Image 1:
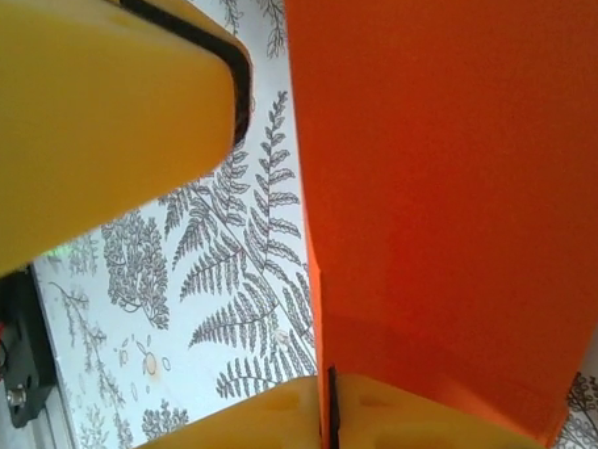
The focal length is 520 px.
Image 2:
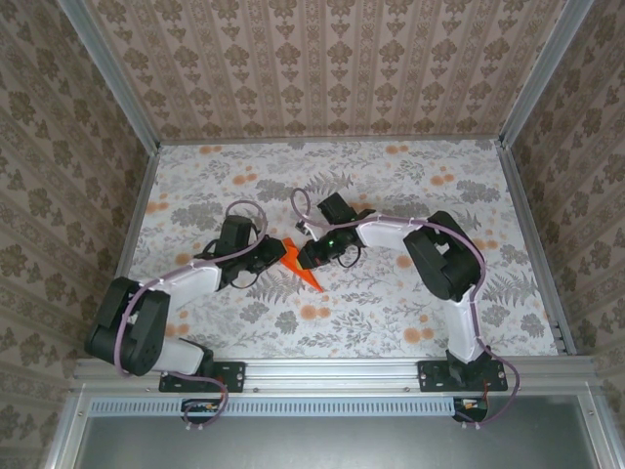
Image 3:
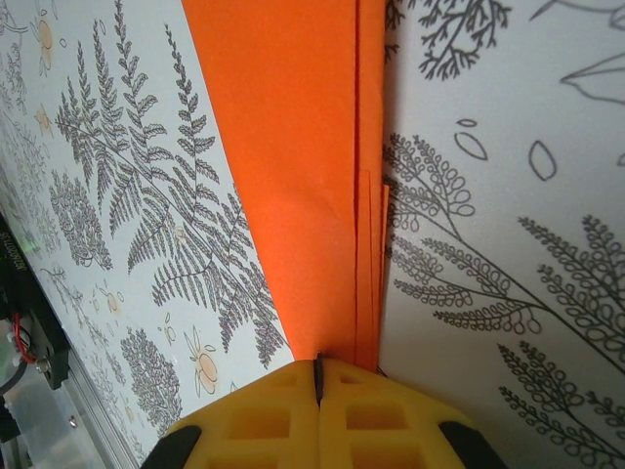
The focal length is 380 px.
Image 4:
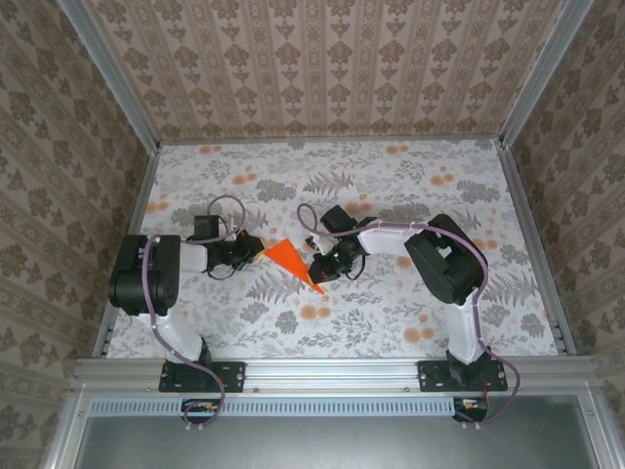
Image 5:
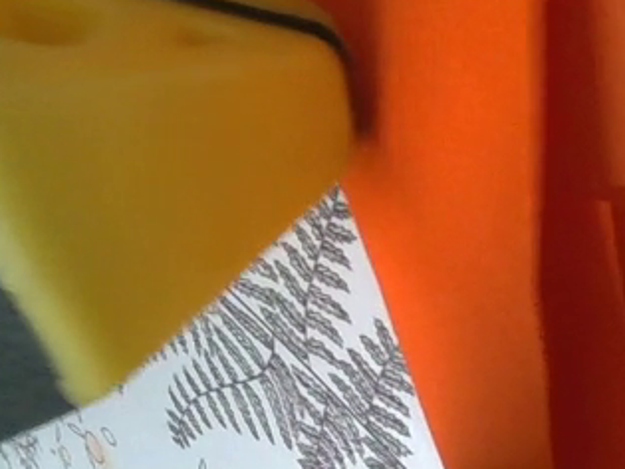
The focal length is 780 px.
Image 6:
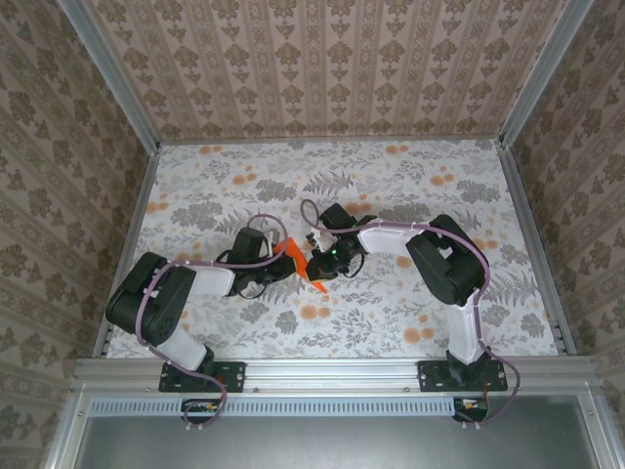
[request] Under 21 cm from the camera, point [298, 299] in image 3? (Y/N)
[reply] Y
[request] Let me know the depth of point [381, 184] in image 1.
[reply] From the lens, point [381, 184] in image 1 is about 12 cm away.
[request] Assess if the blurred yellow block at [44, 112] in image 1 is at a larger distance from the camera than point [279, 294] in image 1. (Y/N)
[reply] N
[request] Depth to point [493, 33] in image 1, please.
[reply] Point [493, 33] in image 1 has a depth from the camera of 10 cm.
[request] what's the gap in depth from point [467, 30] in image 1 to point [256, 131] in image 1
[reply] Point [256, 131] in image 1 is farther from the camera than point [467, 30] in image 1 by 6 cm.
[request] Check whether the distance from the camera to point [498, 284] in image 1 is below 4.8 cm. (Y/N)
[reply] N
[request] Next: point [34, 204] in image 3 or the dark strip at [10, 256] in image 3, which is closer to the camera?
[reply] Measured from the camera, the closer of point [34, 204] in image 3 and the dark strip at [10, 256] in image 3 is point [34, 204] in image 3.
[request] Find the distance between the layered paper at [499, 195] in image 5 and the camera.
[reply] The layered paper at [499, 195] in image 5 has a depth from the camera of 7 cm.
